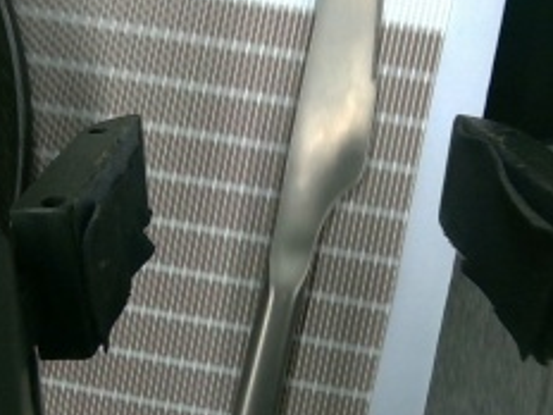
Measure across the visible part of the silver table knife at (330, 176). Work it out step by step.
Actual span ≈ 1.9 cm
Edges: (287, 168), (357, 182)
Span in pixels = sqrt((357 - 287)^2 + (182 - 168)^2) = 71 px
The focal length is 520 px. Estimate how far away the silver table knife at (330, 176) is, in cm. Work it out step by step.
Distance = focal length * actual span / span in pixels = 520 * 1.9 / 71 = 13.9 cm
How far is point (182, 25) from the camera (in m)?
0.14
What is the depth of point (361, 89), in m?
0.14
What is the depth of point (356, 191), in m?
0.14
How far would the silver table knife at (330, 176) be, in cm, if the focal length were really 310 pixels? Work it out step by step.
Distance = focal length * actual span / span in pixels = 310 * 1.9 / 71 = 8.3 cm
